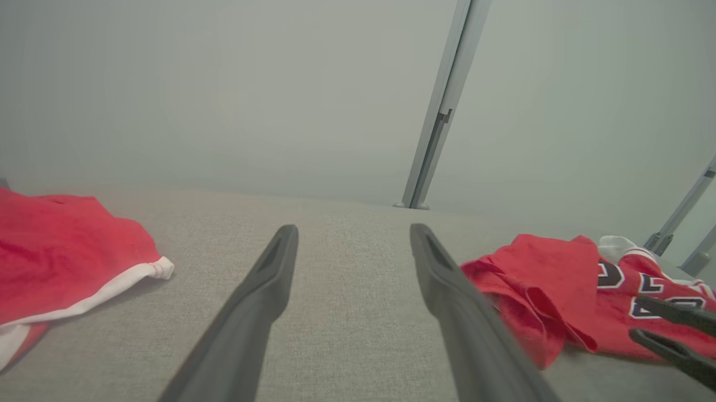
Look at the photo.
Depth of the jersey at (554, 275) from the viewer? 27.5 cm
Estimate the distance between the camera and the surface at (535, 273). 28.4 cm
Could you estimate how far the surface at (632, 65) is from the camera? 69.6 cm
